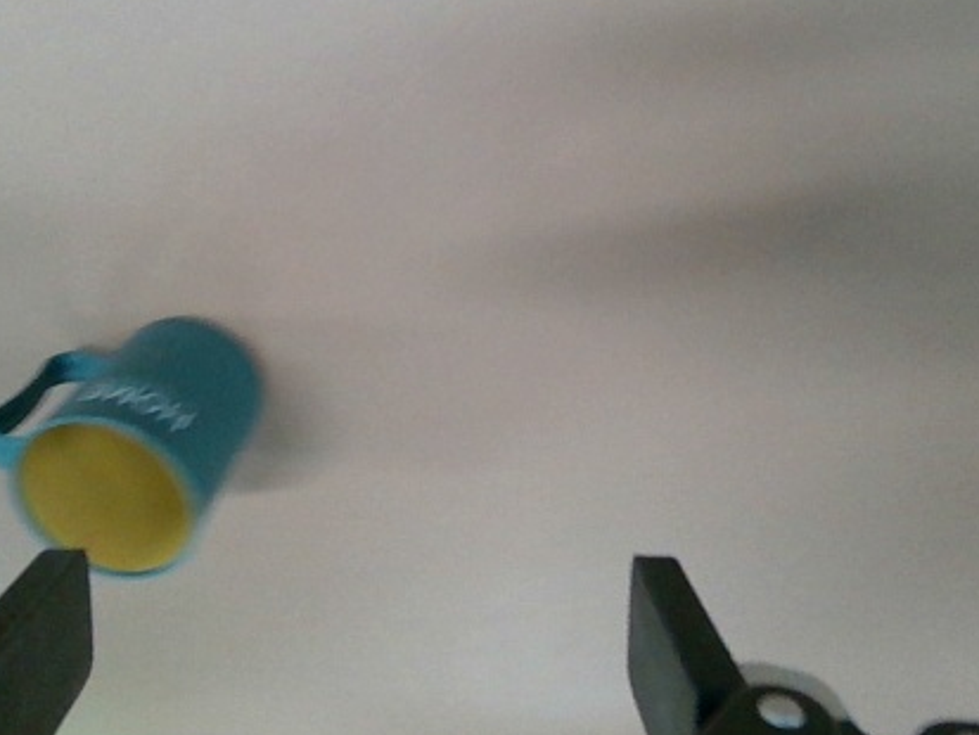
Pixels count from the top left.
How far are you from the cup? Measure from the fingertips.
around 24.3 cm
